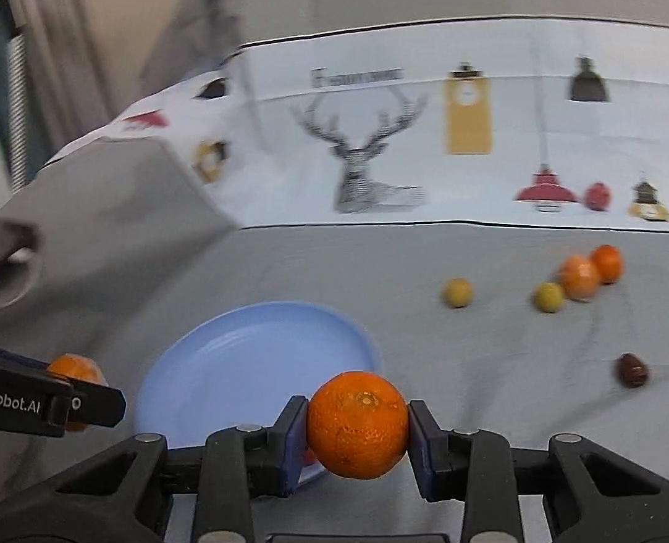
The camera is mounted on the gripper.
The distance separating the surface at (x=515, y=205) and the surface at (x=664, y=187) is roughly 21.1 centimetres.
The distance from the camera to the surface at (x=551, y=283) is 38.8 centimetres.
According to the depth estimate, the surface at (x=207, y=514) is 6.3 centimetres from the camera.
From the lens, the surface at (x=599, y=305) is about 37.7 centimetres away.
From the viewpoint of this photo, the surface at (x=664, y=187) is 47.9 centimetres away.
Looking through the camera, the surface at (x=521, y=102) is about 54.7 centimetres away.
